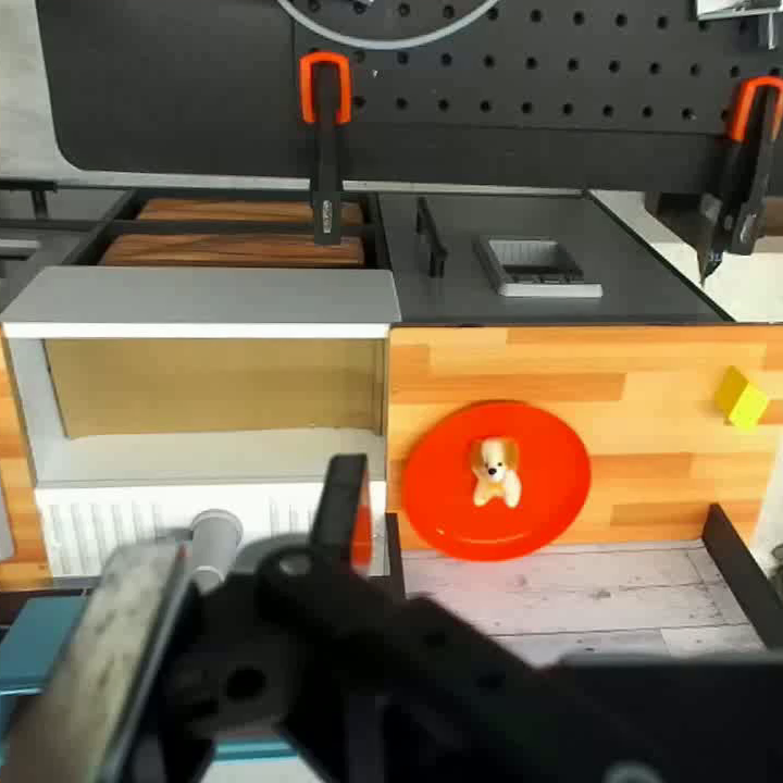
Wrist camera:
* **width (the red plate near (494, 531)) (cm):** 18.2
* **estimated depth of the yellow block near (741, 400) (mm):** 744
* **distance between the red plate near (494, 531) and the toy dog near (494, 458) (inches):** 4.0
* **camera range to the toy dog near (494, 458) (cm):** 73.9
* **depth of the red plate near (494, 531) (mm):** 803
